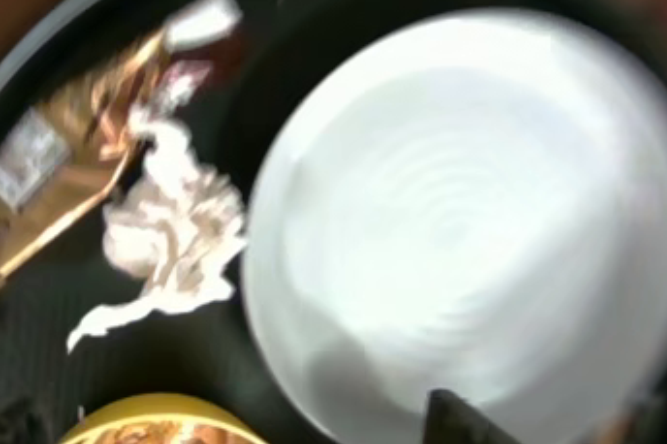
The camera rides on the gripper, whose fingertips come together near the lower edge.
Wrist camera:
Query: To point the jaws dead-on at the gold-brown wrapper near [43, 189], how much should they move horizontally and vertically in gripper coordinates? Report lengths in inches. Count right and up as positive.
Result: (-2.8, -0.8)
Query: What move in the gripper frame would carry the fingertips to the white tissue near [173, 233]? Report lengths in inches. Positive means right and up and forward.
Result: (-0.9, -1.3, +4.9)
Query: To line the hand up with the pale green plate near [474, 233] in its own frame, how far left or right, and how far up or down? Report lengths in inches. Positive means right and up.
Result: (+3.9, -2.2)
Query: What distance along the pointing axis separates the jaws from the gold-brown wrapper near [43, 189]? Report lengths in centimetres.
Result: 13.2
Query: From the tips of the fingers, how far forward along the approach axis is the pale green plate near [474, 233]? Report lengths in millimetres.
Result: 164
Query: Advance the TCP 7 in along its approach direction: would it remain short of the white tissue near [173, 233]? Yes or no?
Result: no
